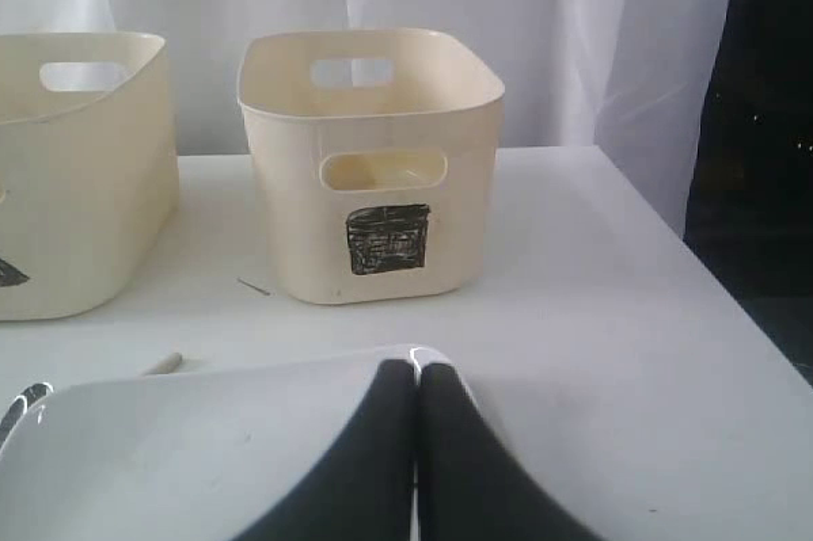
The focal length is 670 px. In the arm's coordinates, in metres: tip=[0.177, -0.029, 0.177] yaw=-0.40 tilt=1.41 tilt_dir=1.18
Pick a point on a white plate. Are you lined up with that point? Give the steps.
White plate: at (159, 473)
Where the gripper would land if lowered straight down: below the picture
Gap right in the picture ≈ -0.133 m
Gap up in the picture ≈ 0.143 m
Picture right, in the arm's axes = (cos(yaw), sin(yaw)) = (cos(-0.40), sin(-0.40)) = (0.921, -0.389)
Picture up, in the arm's axes = (-sin(yaw), cos(yaw)) = (0.389, 0.921)
Move = gap right × picture right + gap up × picture up = -0.133 × (0.921, -0.389) + 0.143 × (0.389, 0.921) = (-0.067, 0.183) m
Goal = tip + move = (0.177, -0.029) + (-0.067, 0.183) = (0.110, 0.154) m
Length of the move = √((-0.067)² + 0.183²) = 0.195 m
Lined up (within 0.02 m)? 0.195 ≥ 0.02, so no
